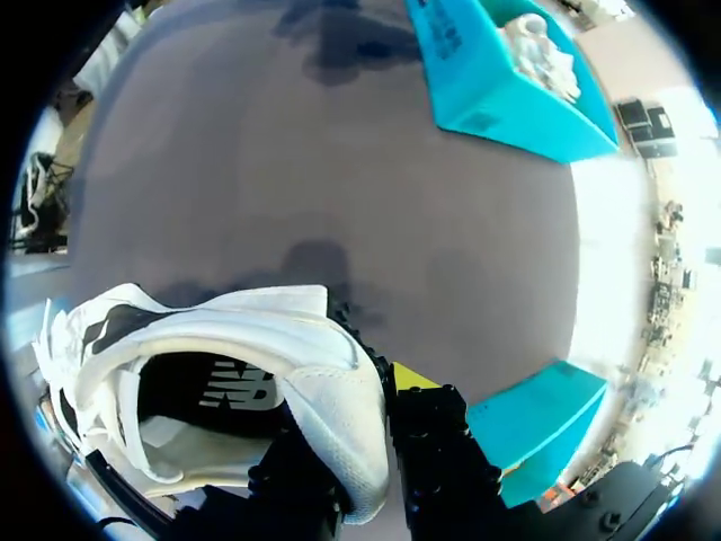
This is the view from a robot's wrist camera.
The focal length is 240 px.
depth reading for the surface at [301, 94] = 8 inches
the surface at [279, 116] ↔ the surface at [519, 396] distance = 21 inches
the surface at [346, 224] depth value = 9 inches
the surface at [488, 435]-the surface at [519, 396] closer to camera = the surface at [488, 435]
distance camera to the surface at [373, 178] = 9 inches
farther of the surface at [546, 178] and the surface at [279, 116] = the surface at [546, 178]
